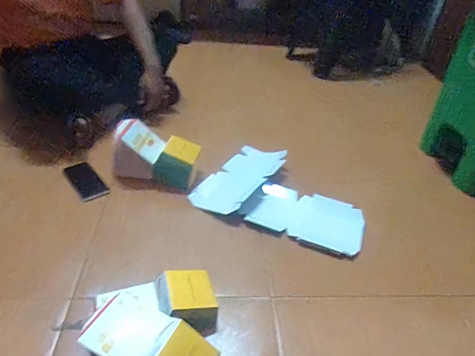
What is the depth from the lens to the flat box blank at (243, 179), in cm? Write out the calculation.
Opposite edges: (211, 212), (284, 150)
Physical size parallel to the image plane: about 27.4 cm
Size in the image = sqrt((284 - 211)^2 + (212 - 150)^2) = 96 px
Focal length: about 360 px
Distance = focal length * physical size / size in the image = 360 * 27.4 / 96 = 102.8 cm
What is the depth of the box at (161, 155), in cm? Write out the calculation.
Opposite edges: (113, 135), (199, 154)
Physical size parallel to the image plane: about 24.3 cm
Size in the image = sqrt((199 - 113)^2 + (154 - 135)^2) = 88 px
Distance = focal length * physical size / size in the image = 360 * 24.3 / 88 = 99.4 cm
